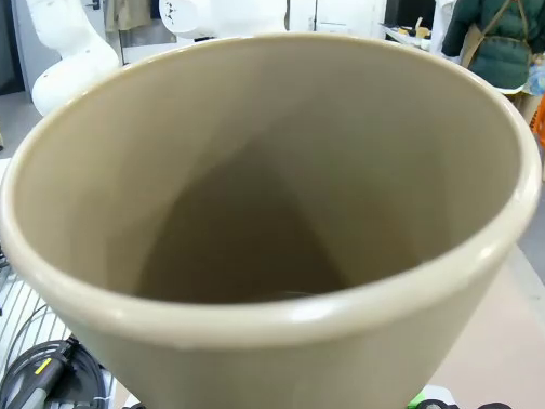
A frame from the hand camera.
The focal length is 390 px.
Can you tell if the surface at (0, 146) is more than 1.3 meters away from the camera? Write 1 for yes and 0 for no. 1
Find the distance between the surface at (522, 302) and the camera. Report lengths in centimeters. 51.0 centimeters
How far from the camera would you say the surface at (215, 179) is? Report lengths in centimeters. 11.6 centimeters
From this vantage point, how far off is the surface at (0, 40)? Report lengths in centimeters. 342.5 centimeters
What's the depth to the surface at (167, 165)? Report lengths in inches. 4.1 inches
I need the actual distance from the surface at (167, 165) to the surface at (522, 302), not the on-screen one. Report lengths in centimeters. 60.3 centimeters
